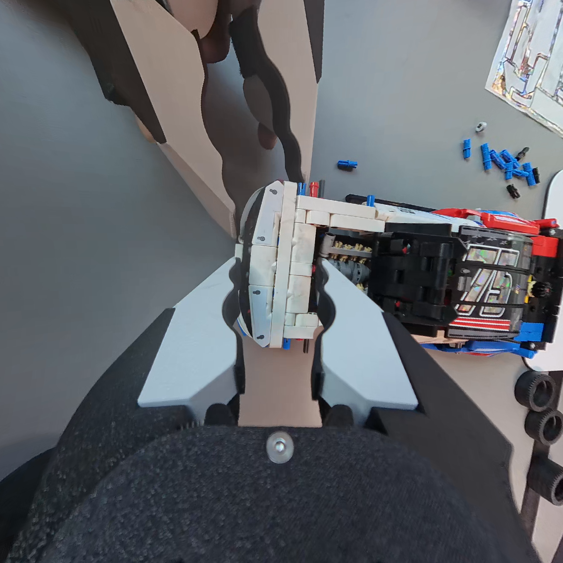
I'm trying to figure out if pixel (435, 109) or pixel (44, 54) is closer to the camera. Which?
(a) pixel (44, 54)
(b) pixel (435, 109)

a

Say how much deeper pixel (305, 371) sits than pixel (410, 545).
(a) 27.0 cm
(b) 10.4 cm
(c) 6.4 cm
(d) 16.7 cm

d

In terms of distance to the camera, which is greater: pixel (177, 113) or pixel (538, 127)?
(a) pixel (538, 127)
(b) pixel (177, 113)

a

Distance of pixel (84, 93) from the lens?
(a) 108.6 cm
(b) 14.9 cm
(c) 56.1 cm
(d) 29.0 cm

b

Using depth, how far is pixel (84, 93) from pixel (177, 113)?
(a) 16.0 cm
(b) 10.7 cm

b

